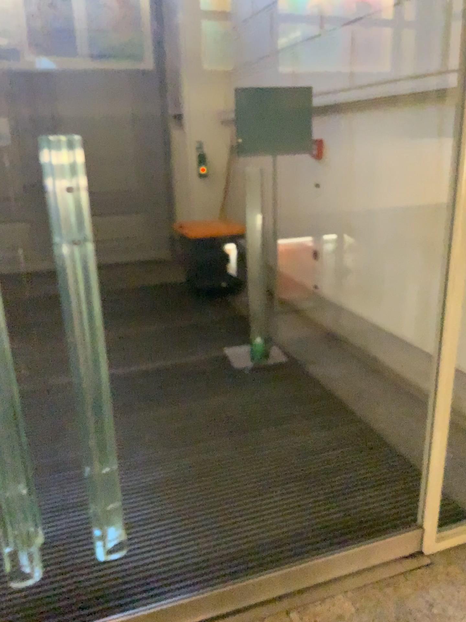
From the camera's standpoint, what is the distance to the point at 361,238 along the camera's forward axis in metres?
3.64

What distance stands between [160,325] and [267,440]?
2.03 metres

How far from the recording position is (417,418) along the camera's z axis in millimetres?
2963

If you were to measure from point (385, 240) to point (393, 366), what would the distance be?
2.71ft

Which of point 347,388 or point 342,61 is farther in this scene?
point 342,61

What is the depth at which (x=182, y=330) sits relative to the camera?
4.45m

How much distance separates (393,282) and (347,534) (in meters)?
1.74

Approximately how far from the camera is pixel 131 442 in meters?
2.78

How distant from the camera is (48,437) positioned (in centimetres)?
272

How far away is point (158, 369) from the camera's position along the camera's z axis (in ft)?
12.1

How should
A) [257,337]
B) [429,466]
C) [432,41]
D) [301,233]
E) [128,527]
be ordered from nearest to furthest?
1. [429,466]
2. [128,527]
3. [432,41]
4. [257,337]
5. [301,233]

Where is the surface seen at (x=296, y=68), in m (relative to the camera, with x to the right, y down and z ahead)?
(0.51, -1.88, 4.18)

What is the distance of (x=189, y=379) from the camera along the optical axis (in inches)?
139

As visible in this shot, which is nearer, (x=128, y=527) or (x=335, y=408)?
(x=128, y=527)

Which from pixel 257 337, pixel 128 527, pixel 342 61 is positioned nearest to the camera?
pixel 128 527

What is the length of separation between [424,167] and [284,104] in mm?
975

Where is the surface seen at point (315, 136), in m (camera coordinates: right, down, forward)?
(0.65, -1.30, 4.05)

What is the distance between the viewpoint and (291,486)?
2.41 meters

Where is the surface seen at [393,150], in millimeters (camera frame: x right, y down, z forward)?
(977, -930, 3176)

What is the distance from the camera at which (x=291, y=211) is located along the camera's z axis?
4.56 m

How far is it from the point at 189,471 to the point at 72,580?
765 mm

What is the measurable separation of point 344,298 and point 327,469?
1741 millimetres

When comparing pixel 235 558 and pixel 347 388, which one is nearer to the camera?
pixel 235 558
